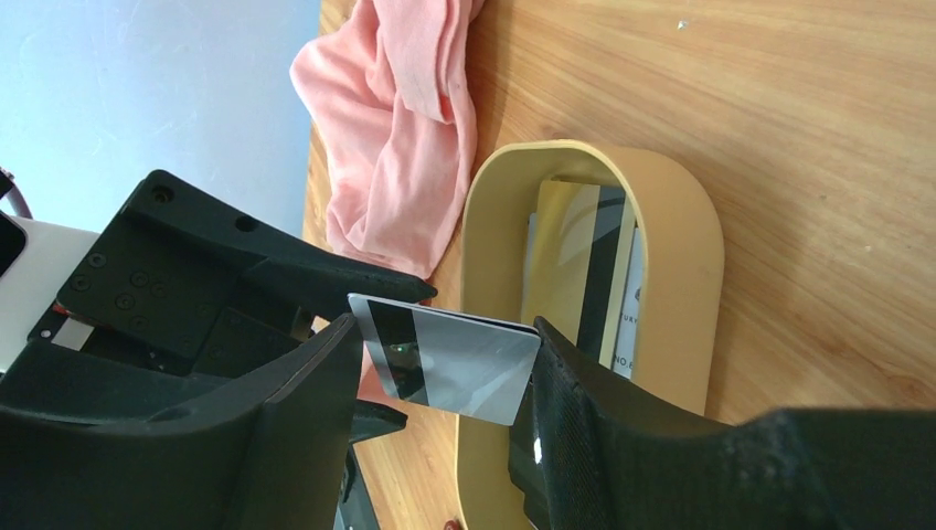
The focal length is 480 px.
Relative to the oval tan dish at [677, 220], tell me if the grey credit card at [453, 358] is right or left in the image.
Left

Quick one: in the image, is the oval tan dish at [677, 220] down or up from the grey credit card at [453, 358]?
Up

